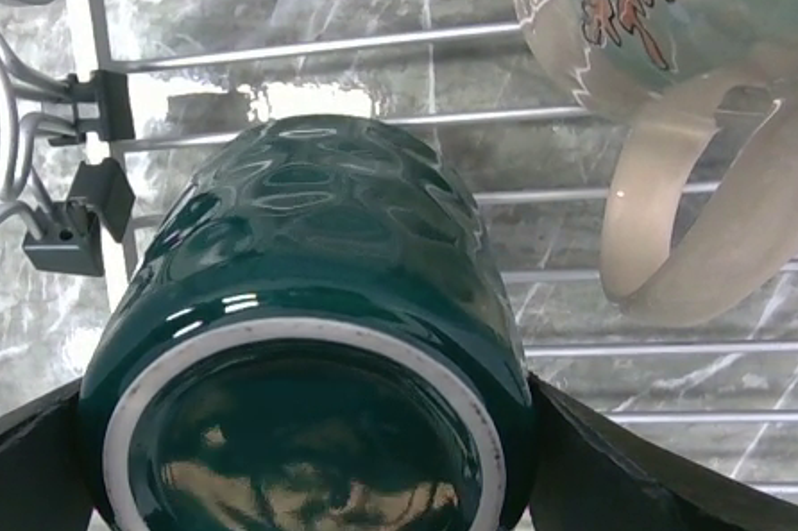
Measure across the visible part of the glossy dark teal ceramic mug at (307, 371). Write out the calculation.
Actual size ≈ 7.6 cm
Endpoints: (82, 412), (515, 335)
Apparent size = √((515 − 82)² + (412 − 335)²) = 440 px
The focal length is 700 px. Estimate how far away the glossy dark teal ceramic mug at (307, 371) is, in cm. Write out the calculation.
Distance = focal length × actual size ÷ apparent size = 700 × 7.6 ÷ 440 = 12.1 cm
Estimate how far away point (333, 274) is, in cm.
11.1
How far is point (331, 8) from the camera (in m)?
0.242
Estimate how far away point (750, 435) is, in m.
0.256
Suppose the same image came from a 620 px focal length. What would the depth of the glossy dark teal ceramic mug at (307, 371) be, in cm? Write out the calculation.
Distance = focal length × actual size ÷ apparent size = 620 × 7.6 ÷ 440 = 10.7 cm
